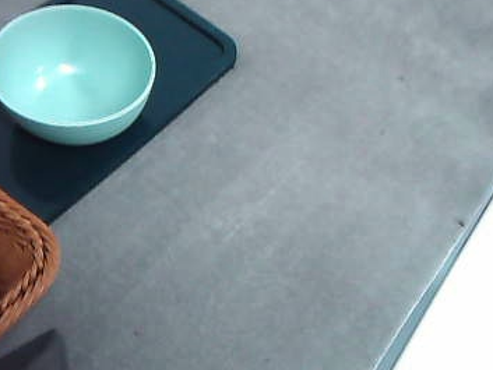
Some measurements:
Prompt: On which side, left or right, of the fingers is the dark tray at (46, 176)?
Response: Left.

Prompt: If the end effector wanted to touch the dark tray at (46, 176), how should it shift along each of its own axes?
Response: 18.6 cm left, then 8.8 cm down, then 35.5 cm forward.

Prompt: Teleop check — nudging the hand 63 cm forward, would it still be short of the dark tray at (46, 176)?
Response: Nope.

